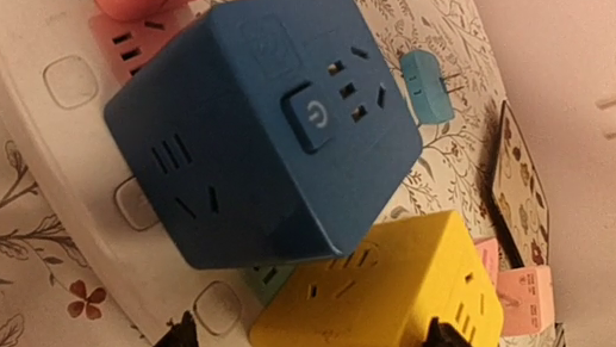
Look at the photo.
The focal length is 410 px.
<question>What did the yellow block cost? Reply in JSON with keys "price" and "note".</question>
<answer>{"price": null, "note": "The photo doesn't show what it cost."}</answer>
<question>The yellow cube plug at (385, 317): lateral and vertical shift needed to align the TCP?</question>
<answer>1.9 cm right; 0.3 cm up.</answer>
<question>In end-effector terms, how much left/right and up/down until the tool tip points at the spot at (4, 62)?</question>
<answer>8.5 cm left; 6.8 cm up.</answer>
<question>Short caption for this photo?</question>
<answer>Colourful socket cubes on a floral surface</answer>
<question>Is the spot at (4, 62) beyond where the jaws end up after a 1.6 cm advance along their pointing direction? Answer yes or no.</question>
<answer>Yes.</answer>
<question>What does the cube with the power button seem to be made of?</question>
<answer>It seems to be made of smooth, hard plastic.</answer>
